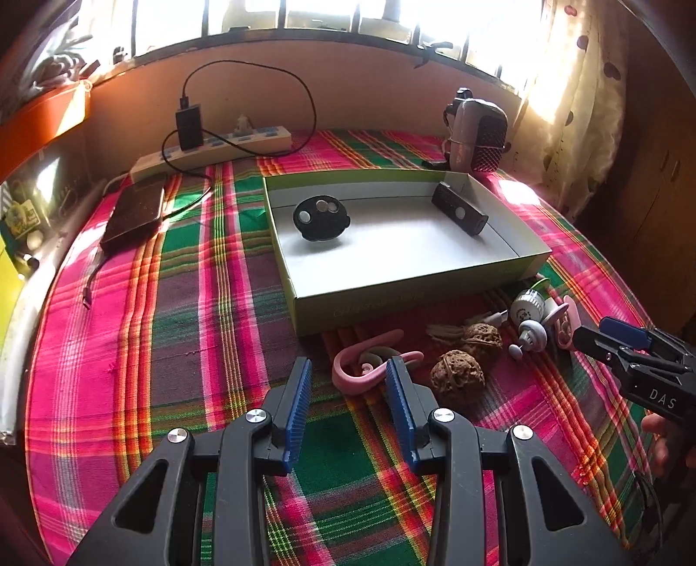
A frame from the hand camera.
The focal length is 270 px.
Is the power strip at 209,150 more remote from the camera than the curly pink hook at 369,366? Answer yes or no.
yes
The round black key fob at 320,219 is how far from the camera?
around 20.7 cm
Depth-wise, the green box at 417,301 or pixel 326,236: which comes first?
the green box at 417,301
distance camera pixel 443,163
around 37.8 cm
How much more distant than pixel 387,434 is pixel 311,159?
around 21.7 cm
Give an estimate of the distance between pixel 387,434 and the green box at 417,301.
around 8.5 cm
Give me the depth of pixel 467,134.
around 30.8 cm
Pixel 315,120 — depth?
around 43.7 cm
